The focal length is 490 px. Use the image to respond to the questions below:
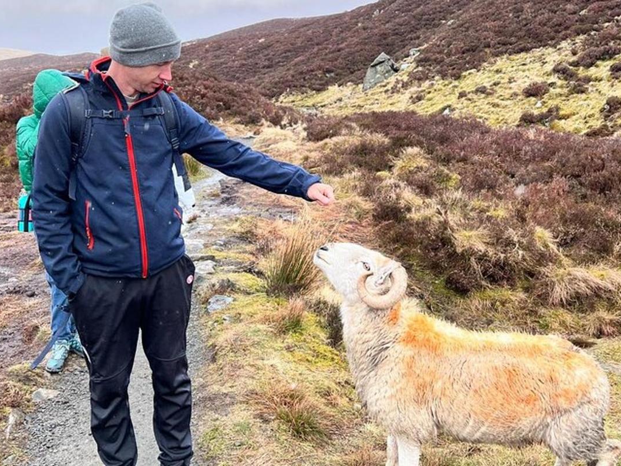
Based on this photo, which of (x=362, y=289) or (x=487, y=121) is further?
(x=487, y=121)

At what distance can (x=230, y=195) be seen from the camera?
38.4 feet

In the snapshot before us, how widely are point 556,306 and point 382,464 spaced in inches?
190

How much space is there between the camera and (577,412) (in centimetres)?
291

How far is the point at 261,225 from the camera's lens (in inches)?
358

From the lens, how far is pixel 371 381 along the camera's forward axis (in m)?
3.27

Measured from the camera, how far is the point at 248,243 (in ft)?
27.5

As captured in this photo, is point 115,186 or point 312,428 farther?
point 312,428

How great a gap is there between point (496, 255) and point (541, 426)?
5296 mm

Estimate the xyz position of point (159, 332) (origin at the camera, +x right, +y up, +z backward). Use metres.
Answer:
(-0.91, -0.60, -2.93)

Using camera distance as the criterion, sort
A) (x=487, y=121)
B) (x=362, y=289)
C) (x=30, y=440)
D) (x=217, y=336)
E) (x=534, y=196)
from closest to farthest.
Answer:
(x=362, y=289), (x=30, y=440), (x=217, y=336), (x=534, y=196), (x=487, y=121)

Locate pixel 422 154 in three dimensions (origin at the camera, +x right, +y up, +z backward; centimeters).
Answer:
(307, 216, -1329)

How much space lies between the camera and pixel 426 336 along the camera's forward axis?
10.7 feet

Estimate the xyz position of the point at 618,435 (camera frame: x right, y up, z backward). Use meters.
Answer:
(2.53, -1.66, -3.96)

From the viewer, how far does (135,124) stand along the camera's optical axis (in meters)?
2.56

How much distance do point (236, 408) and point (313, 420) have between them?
0.66 metres

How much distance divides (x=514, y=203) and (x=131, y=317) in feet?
28.8

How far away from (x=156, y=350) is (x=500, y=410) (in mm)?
2133

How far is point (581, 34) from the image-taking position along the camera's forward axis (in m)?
23.9

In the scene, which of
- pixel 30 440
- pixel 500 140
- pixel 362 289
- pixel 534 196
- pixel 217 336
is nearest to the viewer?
pixel 362 289

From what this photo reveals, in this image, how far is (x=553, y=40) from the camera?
24.3 m

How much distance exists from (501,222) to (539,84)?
14512mm

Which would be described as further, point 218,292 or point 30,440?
point 218,292
